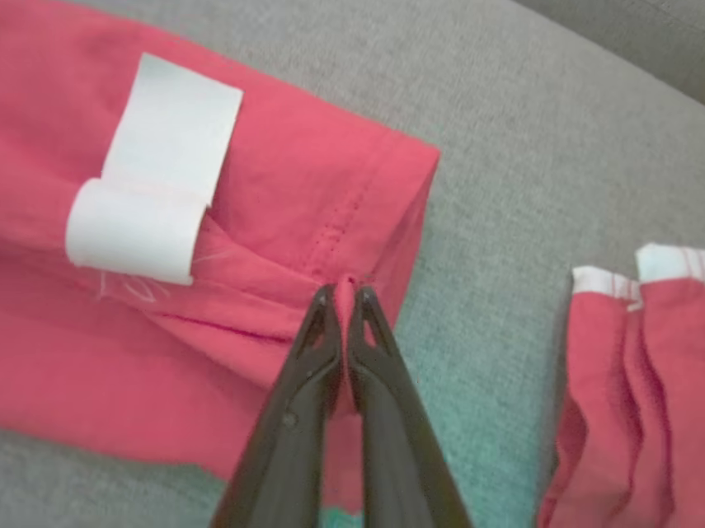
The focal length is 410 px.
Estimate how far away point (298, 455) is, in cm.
6.1
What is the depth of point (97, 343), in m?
0.11
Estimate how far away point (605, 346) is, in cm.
11.8
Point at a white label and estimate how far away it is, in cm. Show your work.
Position in the image: (157, 175)
Endpoints: (105, 157), (215, 187)
Size in pixels = √((215 − 105)² + (187 − 157)²) = 114 px
Real size ≈ 2.7 cm
Depth = focal length × real size ÷ size in pixels = 410 × 2.7 ÷ 114 = 9.7 cm
